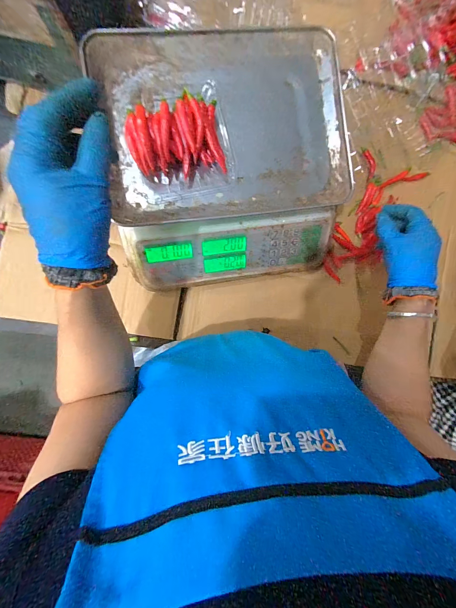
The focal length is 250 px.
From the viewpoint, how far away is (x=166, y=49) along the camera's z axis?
0.33 m

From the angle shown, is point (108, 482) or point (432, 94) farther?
point (432, 94)

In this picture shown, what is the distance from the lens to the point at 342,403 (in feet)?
0.73

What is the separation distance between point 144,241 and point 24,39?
286mm

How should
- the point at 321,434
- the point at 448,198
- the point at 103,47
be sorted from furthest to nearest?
the point at 448,198, the point at 103,47, the point at 321,434

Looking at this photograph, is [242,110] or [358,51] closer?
[242,110]

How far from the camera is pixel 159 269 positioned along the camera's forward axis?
39.7 cm

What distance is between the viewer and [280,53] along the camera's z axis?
343 mm

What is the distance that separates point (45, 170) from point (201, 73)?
11.16 inches

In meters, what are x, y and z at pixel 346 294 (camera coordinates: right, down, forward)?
(0.222, -0.019, 0.476)

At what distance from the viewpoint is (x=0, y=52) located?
343mm

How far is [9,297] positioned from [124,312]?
186 mm

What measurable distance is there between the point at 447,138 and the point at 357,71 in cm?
21.5

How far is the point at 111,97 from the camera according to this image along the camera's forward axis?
0.32 m

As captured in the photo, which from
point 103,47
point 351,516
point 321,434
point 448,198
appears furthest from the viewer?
point 448,198

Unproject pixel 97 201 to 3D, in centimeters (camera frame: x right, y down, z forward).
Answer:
(-10.2, -8.0, 19.8)

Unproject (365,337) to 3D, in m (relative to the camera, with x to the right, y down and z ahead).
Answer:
(0.260, 0.063, 0.478)

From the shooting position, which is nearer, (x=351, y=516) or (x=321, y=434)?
(x=351, y=516)

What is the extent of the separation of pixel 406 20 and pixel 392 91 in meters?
0.11

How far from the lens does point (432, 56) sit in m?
0.45

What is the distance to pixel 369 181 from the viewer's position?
469mm

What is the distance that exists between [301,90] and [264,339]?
1.133ft

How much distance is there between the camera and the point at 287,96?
0.35 metres
